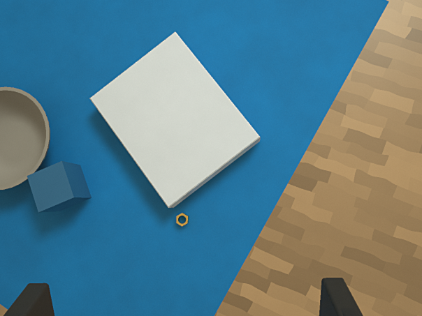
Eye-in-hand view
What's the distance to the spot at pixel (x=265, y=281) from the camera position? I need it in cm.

29.4 centimeters

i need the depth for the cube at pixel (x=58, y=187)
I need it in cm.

29.1 centimeters

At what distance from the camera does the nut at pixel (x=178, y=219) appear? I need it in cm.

30.5 centimeters

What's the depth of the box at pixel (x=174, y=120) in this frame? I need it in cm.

29.7 centimeters

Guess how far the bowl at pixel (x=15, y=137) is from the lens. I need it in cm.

33.1 centimeters

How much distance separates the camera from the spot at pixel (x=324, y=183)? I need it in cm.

29.8 centimeters

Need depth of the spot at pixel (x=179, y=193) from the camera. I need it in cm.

29.0 centimeters

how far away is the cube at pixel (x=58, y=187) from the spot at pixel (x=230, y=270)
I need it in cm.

15.4 centimeters

